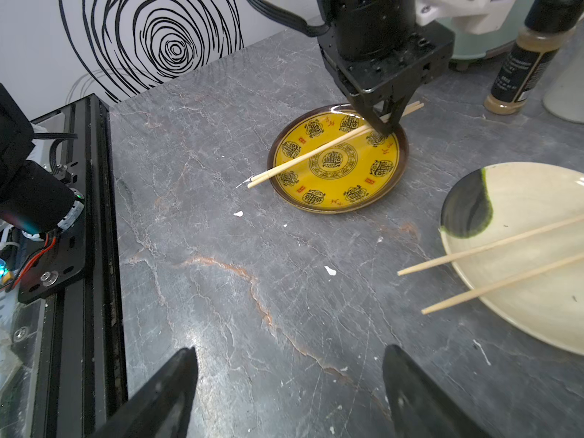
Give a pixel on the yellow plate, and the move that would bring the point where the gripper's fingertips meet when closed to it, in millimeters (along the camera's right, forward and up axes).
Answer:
(340, 194), offset (51, 161, 74)

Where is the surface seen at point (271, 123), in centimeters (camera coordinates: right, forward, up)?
(-2.9, 34.8, 12.6)

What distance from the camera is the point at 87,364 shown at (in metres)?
0.21

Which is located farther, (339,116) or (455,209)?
(339,116)

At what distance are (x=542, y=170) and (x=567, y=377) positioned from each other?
0.15 metres

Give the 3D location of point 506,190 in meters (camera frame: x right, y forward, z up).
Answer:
(0.193, 0.223, 0.024)

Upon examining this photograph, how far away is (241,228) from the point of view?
25.9 centimetres

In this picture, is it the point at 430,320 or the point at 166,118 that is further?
the point at 166,118

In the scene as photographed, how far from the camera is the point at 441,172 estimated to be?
0.845ft

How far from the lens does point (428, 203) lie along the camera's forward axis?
0.790ft

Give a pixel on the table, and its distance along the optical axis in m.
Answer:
(210, 303), 0.221 m

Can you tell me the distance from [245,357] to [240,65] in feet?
1.50

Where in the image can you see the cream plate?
(552, 198)

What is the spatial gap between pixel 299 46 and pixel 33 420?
22.32 inches

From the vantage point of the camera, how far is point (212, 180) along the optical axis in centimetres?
30.5

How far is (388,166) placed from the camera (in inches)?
10.22

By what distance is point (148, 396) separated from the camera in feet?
0.22

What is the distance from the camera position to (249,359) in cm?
19.2

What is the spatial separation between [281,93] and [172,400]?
390 mm

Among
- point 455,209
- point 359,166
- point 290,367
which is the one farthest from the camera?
point 359,166
